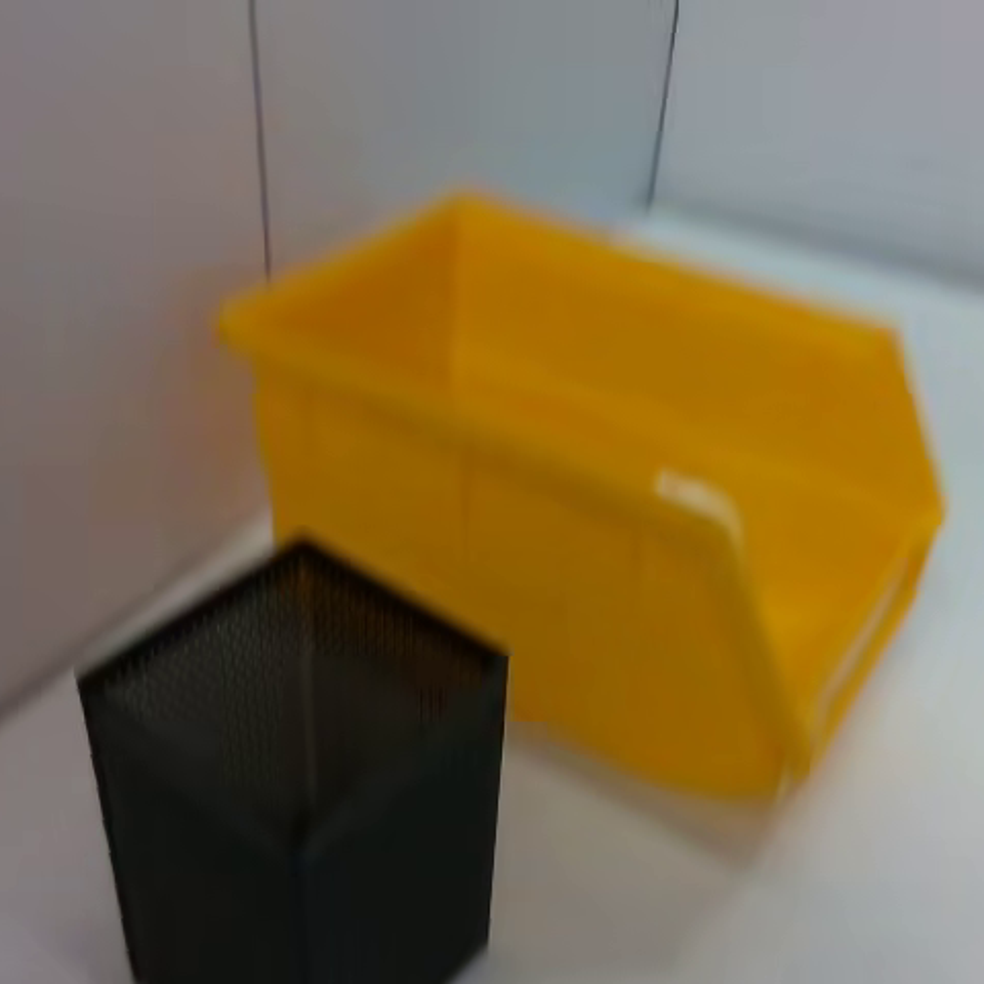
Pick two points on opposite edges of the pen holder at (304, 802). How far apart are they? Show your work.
Physical size: about 9.7 cm
Opposite edges: (93, 763), (501, 763)
Size in the image = 501 - 93 = 408 px
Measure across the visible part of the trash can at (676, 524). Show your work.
Physical size: about 24.0 cm
Opposite edges: (255, 389), (911, 600)
Size in the image = sqrt((911 - 255)^2 + (600 - 389)^2) = 689 px
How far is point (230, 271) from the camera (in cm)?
45.4
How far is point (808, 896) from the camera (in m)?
0.379
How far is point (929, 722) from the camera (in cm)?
44.2
